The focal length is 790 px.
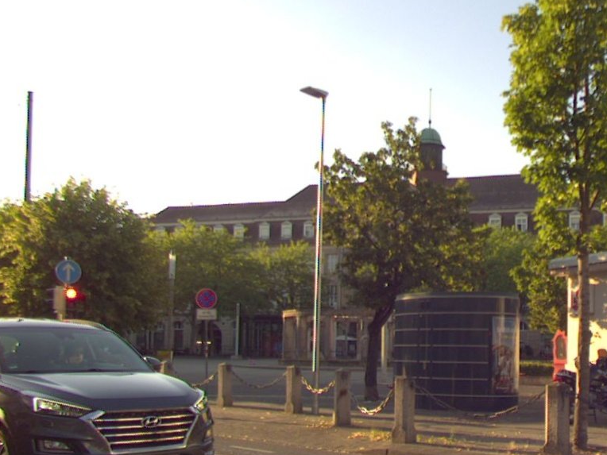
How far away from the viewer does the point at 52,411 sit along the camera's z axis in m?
6.92

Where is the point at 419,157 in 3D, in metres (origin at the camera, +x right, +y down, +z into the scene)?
(3.37, -1.95, 22.82)

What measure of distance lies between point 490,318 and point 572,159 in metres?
7.01

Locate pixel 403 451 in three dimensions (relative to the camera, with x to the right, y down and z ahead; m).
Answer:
(1.47, 3.22, 11.45)

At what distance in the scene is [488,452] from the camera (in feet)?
36.0

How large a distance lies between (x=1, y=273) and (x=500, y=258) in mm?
46059

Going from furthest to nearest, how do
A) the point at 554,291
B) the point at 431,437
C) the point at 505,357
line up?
the point at 554,291 → the point at 505,357 → the point at 431,437

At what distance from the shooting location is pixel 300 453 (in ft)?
39.3

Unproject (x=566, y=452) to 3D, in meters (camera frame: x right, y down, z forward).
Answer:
(3.45, 2.87, 9.87)

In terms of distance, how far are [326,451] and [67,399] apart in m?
6.56

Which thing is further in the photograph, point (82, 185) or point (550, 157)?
point (82, 185)

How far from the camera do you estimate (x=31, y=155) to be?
108 feet

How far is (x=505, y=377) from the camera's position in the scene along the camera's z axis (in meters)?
17.3

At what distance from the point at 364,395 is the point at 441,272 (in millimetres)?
4395

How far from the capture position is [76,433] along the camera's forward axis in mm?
6747

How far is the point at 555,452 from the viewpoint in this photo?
986cm

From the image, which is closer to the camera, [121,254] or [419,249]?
[419,249]

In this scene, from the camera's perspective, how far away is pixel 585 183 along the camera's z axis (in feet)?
33.9

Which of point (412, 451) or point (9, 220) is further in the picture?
point (9, 220)

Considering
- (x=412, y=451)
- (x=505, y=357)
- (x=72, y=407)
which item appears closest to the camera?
(x=72, y=407)

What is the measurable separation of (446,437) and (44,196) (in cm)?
2296

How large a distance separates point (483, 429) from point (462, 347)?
11.7 feet

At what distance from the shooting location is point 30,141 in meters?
32.8
